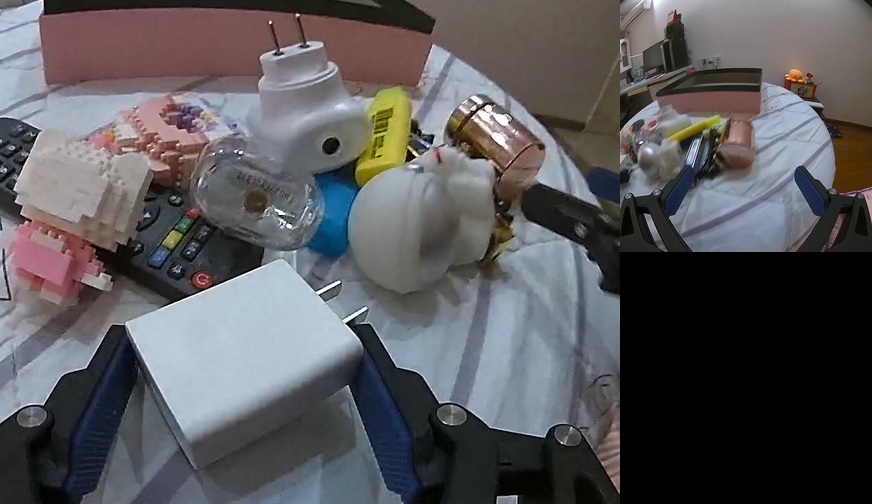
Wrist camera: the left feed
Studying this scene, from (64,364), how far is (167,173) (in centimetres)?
8.3

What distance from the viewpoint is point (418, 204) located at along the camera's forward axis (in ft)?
0.462

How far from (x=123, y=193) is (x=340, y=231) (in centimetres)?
8.5

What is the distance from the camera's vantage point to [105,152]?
117 millimetres

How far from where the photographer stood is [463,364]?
147mm

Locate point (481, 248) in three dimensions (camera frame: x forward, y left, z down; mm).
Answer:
(168, -73, 0)

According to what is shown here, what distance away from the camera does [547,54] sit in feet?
6.585

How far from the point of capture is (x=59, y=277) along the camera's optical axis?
0.108 m

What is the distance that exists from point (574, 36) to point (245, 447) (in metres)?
2.845

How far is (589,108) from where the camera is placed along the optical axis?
2598 mm

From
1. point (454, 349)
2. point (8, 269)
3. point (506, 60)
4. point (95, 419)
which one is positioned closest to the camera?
point (95, 419)

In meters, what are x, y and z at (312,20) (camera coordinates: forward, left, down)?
(0.250, -0.006, -0.152)

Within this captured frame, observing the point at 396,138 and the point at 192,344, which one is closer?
the point at 192,344

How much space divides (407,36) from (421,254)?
0.219 metres

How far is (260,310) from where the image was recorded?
0.107 m

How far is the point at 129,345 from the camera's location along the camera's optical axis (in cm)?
10.1

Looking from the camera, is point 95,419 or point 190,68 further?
point 190,68

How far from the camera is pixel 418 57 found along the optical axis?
304 mm

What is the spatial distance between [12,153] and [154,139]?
0.211ft

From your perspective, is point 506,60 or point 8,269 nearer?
point 8,269

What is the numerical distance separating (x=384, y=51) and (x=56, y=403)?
303 millimetres

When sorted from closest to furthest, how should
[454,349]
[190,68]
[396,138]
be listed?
1. [454,349]
2. [396,138]
3. [190,68]

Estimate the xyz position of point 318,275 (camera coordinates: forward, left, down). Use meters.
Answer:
(0.161, -0.003, 0.009)
